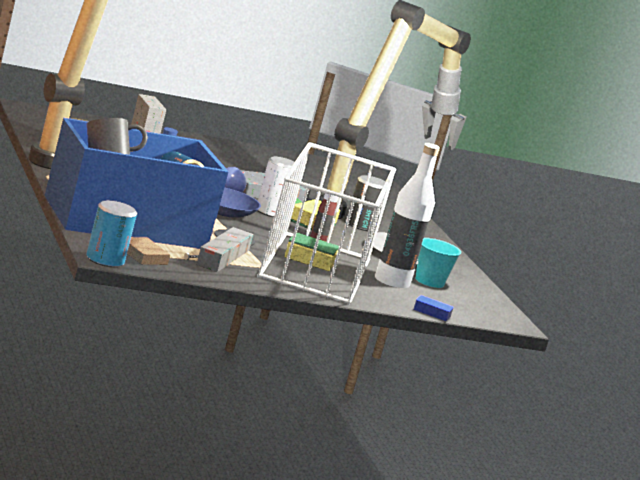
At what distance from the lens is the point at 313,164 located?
4.834 meters

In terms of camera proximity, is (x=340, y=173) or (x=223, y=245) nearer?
(x=223, y=245)

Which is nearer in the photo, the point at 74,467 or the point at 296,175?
the point at 296,175

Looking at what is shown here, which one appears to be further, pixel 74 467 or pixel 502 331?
pixel 74 467

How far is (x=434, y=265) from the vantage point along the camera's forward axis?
4.103 meters

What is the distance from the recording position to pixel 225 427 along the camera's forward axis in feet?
17.301

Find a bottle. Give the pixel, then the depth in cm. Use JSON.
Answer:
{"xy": [328, 218], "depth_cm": 420.8}

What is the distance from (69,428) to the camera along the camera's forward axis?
499.6cm

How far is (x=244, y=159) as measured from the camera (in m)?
4.703

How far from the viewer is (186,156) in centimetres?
397.7

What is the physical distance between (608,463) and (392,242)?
199.7 cm

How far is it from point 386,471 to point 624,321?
86.18 inches

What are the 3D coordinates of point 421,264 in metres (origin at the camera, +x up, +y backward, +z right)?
(-0.052, -4.120, 0.214)

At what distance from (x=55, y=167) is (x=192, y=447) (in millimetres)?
1336

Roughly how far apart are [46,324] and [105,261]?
6.581 feet

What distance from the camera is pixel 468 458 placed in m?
5.529

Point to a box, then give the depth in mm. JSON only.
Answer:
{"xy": [147, 252], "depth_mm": 3763}

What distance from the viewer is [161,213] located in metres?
3.888

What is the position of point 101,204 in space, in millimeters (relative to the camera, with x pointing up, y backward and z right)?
(67, -3679, -411)
